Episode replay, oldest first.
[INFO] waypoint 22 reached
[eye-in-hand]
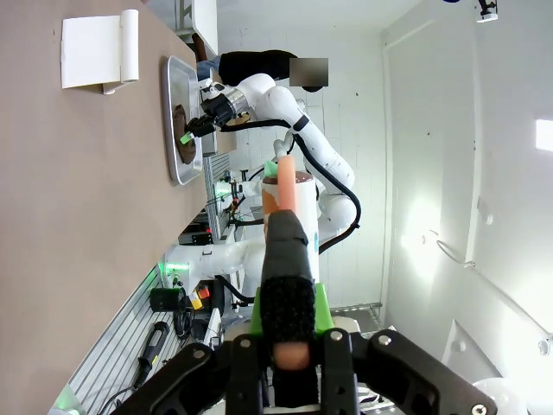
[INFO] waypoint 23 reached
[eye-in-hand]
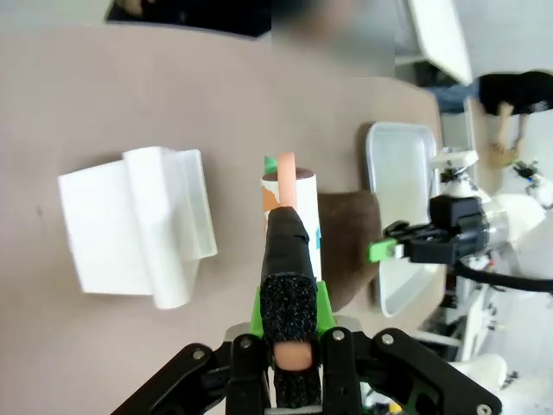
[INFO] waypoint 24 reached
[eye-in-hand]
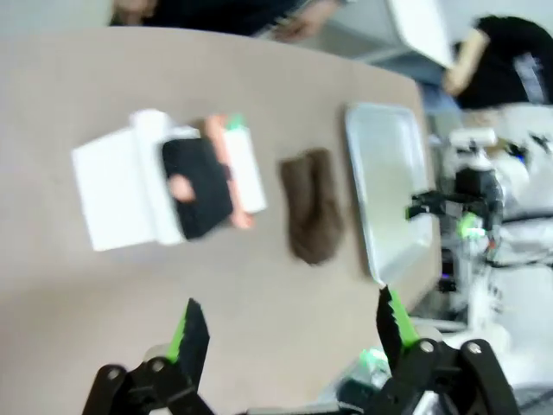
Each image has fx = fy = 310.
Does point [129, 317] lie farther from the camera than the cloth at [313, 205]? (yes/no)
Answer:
no
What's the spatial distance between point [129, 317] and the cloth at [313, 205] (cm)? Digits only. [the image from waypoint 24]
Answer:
29.4
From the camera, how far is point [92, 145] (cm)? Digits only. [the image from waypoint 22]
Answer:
40.2
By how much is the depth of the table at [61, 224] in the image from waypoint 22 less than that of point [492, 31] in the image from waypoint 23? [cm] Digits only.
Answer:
203.6
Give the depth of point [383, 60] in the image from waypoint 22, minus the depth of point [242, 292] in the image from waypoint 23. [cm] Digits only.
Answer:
335.3
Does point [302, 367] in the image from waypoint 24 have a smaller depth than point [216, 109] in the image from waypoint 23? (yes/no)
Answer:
no
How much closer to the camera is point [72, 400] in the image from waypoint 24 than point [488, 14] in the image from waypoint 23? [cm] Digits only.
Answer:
191.2
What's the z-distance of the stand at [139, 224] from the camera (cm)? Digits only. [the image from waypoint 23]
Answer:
18.8
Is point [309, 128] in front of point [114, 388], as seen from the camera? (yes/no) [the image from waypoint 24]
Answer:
no
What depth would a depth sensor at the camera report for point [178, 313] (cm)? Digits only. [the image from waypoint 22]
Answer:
109.6
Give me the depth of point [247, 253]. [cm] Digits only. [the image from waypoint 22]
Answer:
109.1
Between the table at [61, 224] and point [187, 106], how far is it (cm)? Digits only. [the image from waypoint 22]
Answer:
71.9
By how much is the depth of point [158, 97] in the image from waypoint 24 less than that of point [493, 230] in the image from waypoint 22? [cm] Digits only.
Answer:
164.5
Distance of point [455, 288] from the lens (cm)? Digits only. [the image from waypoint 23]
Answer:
175.1
